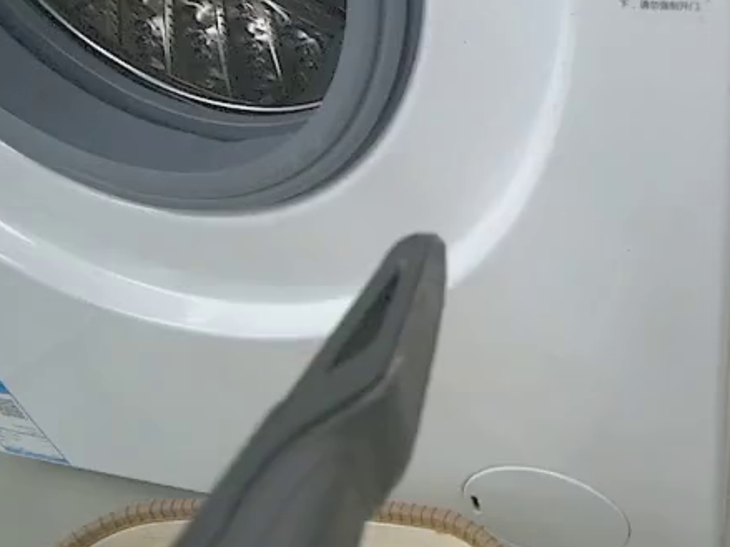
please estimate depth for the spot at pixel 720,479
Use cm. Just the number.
44.9
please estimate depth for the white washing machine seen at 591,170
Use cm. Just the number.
33.3
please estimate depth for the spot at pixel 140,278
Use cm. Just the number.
56.3
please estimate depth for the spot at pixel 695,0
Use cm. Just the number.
26.5
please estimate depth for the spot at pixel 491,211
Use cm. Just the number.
39.6
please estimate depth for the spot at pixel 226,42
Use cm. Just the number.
52.2
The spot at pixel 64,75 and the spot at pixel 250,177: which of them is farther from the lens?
spot at pixel 64,75
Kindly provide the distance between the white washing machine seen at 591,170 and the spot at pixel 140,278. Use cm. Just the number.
32.7
